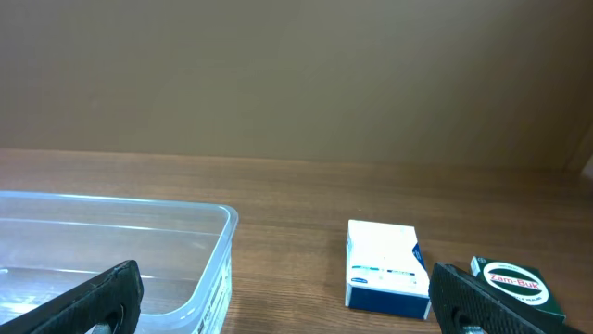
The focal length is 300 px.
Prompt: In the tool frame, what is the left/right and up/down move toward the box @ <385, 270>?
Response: Right by 9.0 centimetres and down by 14.7 centimetres.

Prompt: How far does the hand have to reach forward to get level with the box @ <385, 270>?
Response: Approx. 15.7 centimetres.

